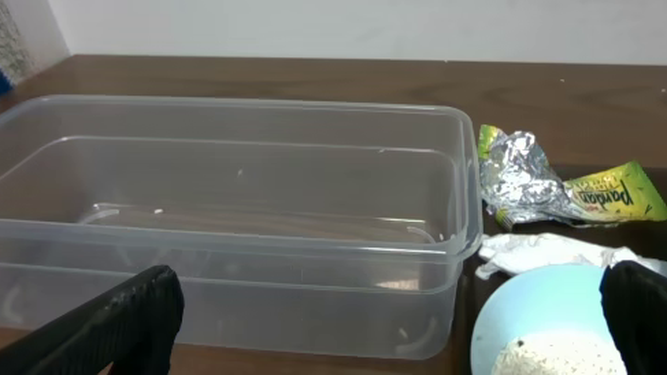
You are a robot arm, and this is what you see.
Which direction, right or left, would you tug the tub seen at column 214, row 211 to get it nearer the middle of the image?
Right

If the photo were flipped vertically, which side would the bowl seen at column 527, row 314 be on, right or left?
Right

